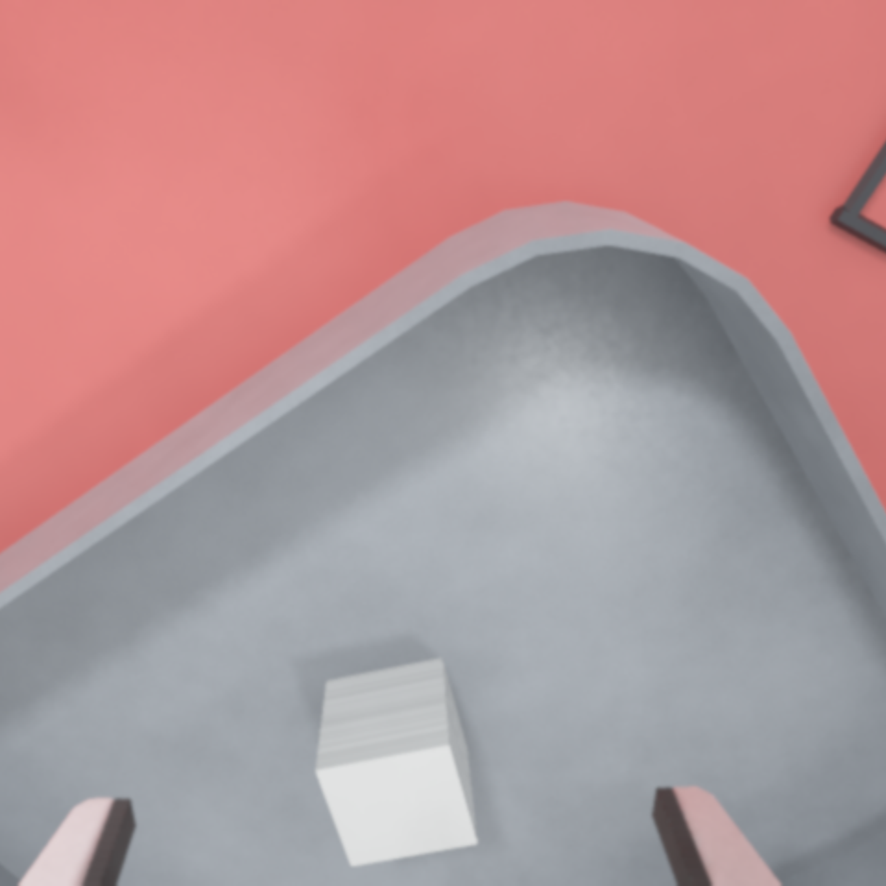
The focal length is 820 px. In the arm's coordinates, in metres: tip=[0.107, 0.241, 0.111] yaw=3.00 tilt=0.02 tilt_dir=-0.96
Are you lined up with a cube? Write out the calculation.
Cube: at (395, 763)
Going straight down, the gripper lands at: (396, 372)
Offset right in the image ≈ 0.000 m
Offset up in the image ≈ -0.104 m
Image right, in the arm's axes = (cos(yaw), sin(yaw)) = (cos(3.00), sin(3.00)) = (-0.990, 0.141)
Image up, in the arm's axes = (-sin(yaw), cos(yaw)) = (-0.141, -0.990)
Move = offset right × image right + offset up × image up = 0.000 × (-0.990, 0.141) + (-0.104) × (-0.141, -0.990) = (0.015, 0.103) m
Target = tip + move = (0.107, 0.241) + (0.015, 0.103) = (0.122, 0.344) m
Distance to move = √(0.015² + 0.103²) = 0.104 m
Lined up (within 0.02 m)? 0.104 ≥ 0.02, so no
